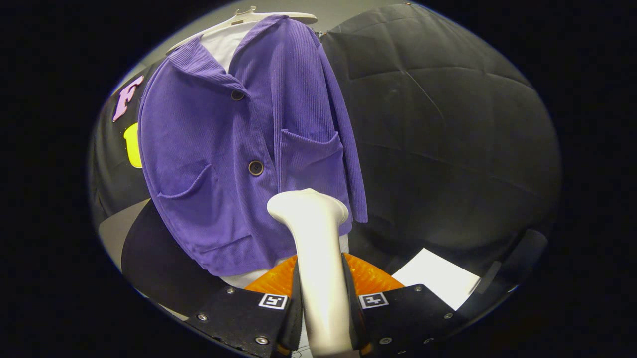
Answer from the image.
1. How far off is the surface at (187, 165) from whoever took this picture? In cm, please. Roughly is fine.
about 15 cm
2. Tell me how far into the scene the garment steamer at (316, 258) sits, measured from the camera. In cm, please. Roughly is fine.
about 11 cm
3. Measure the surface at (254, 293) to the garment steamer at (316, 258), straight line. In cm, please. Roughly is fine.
about 6 cm
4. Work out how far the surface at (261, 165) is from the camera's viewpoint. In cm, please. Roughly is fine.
about 18 cm
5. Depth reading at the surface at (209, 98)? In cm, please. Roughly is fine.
about 13 cm
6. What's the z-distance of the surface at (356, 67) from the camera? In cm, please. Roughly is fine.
about 58 cm
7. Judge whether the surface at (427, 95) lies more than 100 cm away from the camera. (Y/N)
N
